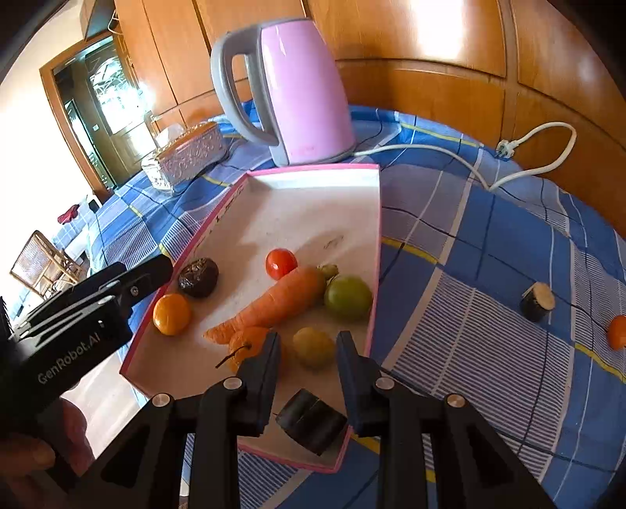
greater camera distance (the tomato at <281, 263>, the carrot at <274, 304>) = the tomato
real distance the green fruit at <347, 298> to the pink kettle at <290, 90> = 0.275 m
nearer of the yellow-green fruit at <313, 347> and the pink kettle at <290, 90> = the yellow-green fruit
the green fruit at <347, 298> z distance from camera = 0.159 m
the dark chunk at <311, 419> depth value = 0.107 m
